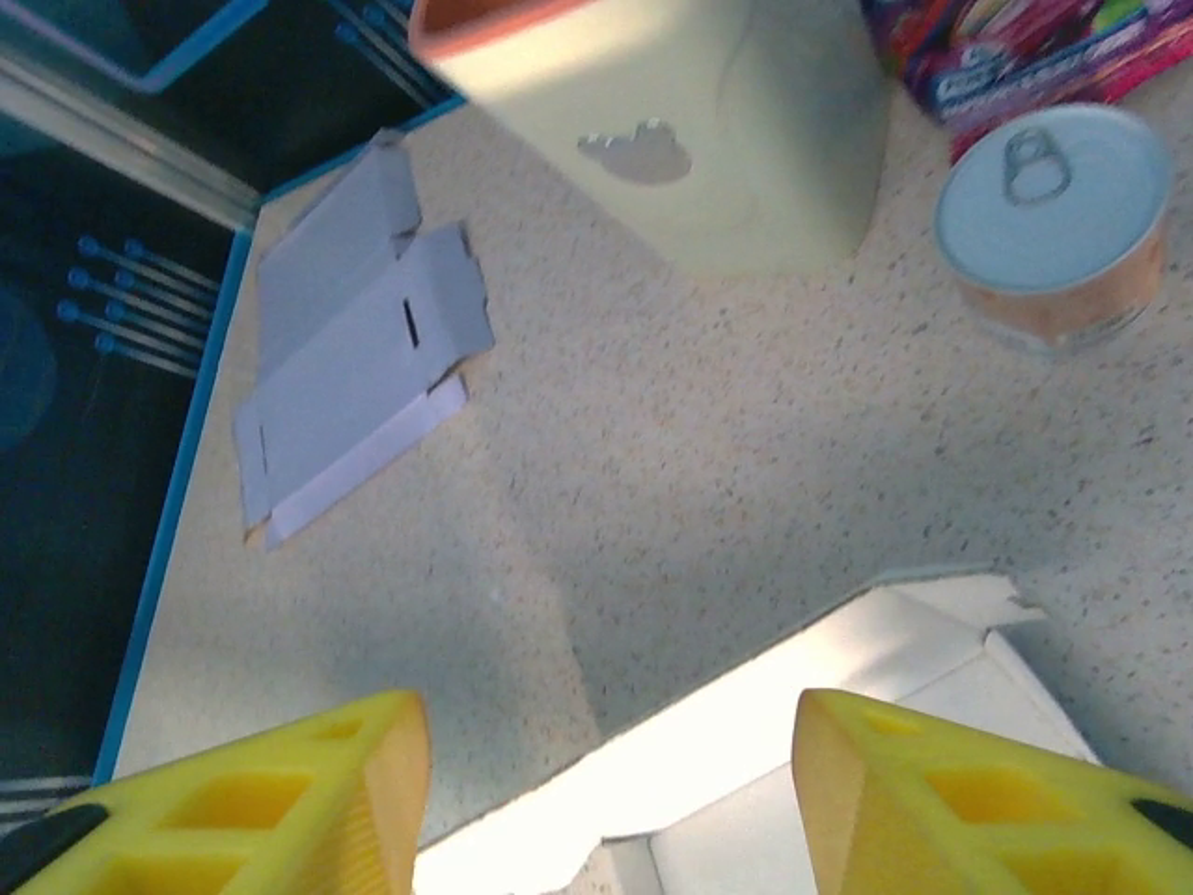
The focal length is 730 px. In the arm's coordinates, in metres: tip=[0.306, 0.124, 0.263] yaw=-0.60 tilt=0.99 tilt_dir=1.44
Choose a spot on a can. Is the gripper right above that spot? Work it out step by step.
Can: at (1054, 206)
Going straight down, the gripper lands at: (976, 738)
Gap right in the picture ≈ 0.071 m
Gap up in the picture ≈ 0.179 m
Picture right, in the arm's axes = (cos(yaw), sin(yaw)) = (cos(-0.60), sin(-0.60)) = (0.825, -0.565)
Picture up, in the arm's axes = (-sin(yaw), cos(yaw)) = (0.565, 0.825)
Move = gap right * picture right + gap up * picture up = 0.071 * (0.825, -0.565) + 0.179 * (0.565, 0.825) = (0.160, 0.108) m
Target = tip + move = (0.306, 0.124) + (0.160, 0.108) = (0.466, 0.232) m
Length of the move = sqrt(0.160^2 + 0.108^2) = 0.193 m
Lined up (within 0.02 m)? 0.193 >= 0.02, so no
